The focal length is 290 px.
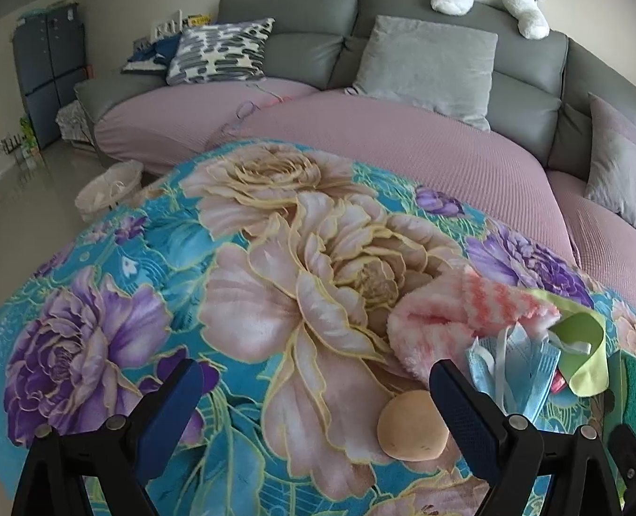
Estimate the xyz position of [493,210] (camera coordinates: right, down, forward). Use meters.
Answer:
(0.261, -0.076, 0.371)

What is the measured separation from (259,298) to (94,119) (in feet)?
4.13

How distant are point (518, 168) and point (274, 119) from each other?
53.2 centimetres

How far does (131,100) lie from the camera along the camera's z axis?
0.86 m

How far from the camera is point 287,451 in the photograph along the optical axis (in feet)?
0.50

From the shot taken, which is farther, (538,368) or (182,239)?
(182,239)

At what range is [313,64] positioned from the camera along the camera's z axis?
0.91 metres

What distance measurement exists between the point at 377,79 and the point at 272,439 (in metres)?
0.83

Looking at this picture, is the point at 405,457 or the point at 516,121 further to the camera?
the point at 516,121

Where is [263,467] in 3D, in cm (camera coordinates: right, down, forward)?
(-3.4, 13.0, 14.4)

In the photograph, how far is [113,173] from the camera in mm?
740

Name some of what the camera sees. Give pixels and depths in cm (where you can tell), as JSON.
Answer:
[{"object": "blue mask", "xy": [511, 372], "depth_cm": 14.6}, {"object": "green cloth", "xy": [590, 378]}, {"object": "pink fuzzy cloth", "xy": [452, 316], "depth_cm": 18.7}, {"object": "tan puff", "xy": [412, 429], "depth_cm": 15.1}]

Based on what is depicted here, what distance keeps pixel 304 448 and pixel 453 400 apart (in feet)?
0.38

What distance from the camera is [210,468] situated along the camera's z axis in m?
0.14

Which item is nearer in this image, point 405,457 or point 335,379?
point 405,457

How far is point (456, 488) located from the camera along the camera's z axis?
131mm

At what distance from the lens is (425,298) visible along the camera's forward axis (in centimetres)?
20.7

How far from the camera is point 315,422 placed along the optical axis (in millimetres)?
170
